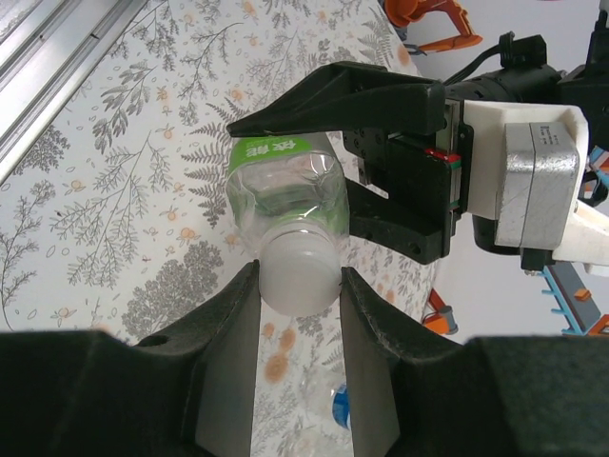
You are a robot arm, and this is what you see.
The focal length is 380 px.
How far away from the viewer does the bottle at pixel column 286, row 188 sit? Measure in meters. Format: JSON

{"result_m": 0.174}

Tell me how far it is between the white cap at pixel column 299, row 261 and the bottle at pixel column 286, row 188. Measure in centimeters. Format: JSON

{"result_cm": 4.8}

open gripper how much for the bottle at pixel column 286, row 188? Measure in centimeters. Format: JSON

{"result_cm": 5.6}

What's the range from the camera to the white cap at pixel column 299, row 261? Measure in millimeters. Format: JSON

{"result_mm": 139}

